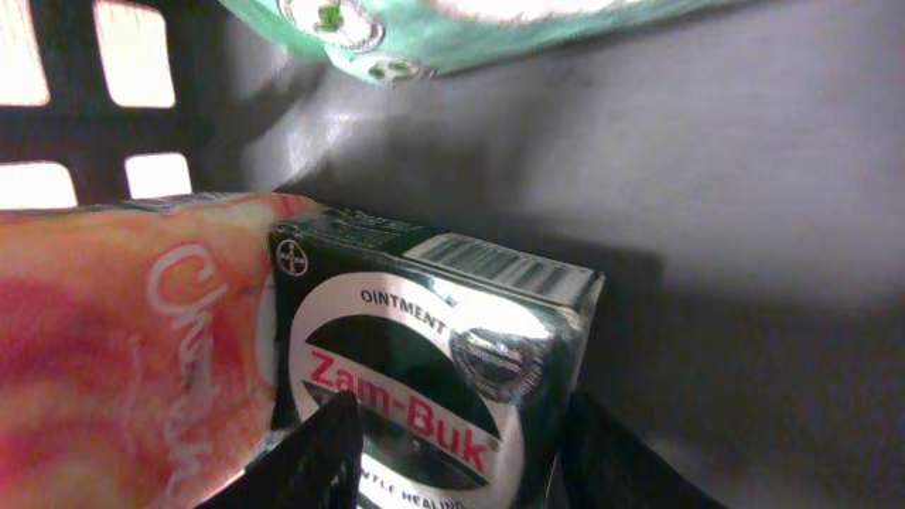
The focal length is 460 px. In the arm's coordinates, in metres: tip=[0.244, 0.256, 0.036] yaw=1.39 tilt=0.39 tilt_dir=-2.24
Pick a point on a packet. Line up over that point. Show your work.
Packet: pixel (434, 320)
Spot straight below the gripper: (451, 417)
Gap right in the image: about -0.001 m
Gap up in the image: about 0.025 m
Image right, in the arm's axes = (cos(yaw), sin(yaw)) = (cos(1.39), sin(1.39)) = (0.180, 0.984)
Image up, in the arm's axes = (-sin(yaw), cos(yaw)) = (-0.984, 0.180)
Move = gap right * image right + gap up * image up = -0.001 * (0.180, 0.984) + 0.025 * (-0.984, 0.180) = (-0.025, 0.004) m
Target = tip + move = (0.244, 0.256) + (-0.025, 0.004) = (0.219, 0.260) m
Length of the move = sqrt((-0.025)^2 + 0.004^2) = 0.025 m
Already lined up (within 0.02 m)? 0.025 >= 0.02, so no
